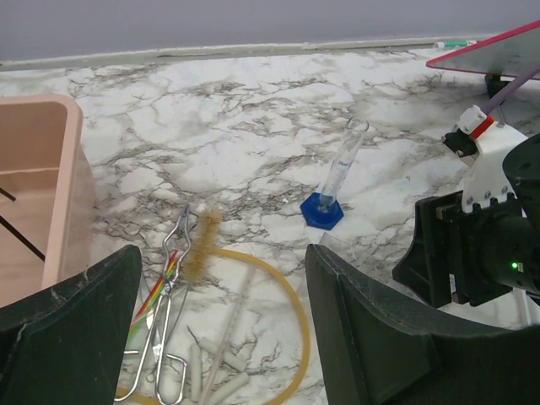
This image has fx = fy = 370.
Of the bristle brush located at (201,245) and the pink tub located at (72,169), nearest the camera position is the pink tub.
Of the two, point (26,159) and point (509,77), the farther is point (509,77).
Comparing point (141,175) with point (191,384), the object at greater depth is point (141,175).
Relative to the camera, point (86,45) sits at a depth of 61 centimetres.
The camera sees point (87,238) at a depth of 41 centimetres.
The depth of point (421,329) is 7 centimetres.
